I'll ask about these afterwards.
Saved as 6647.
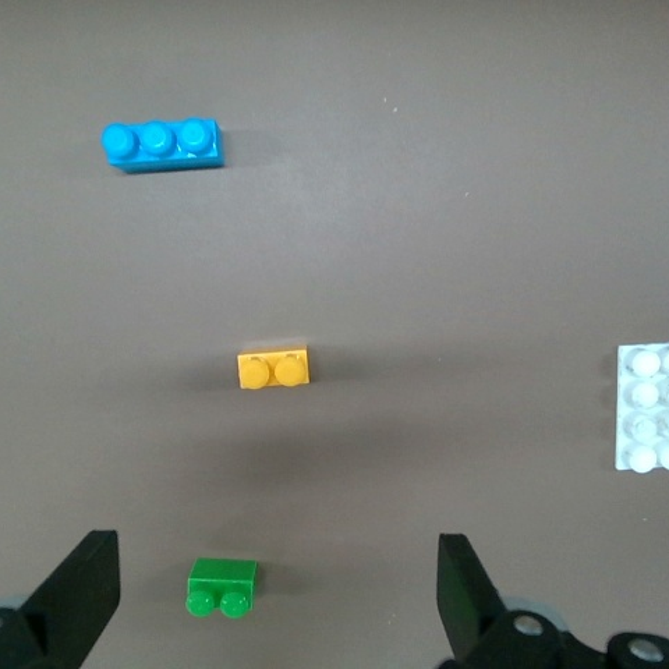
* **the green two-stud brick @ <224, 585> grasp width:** 0.065 m.
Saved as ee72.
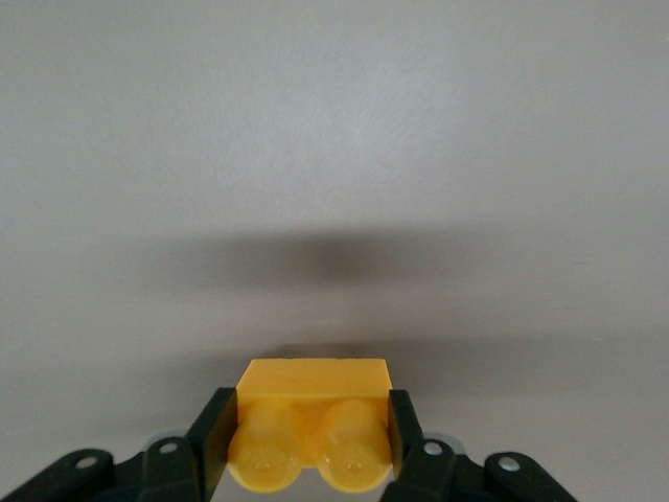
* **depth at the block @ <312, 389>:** 0.151 m.
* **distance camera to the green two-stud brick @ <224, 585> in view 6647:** 0.515 m.
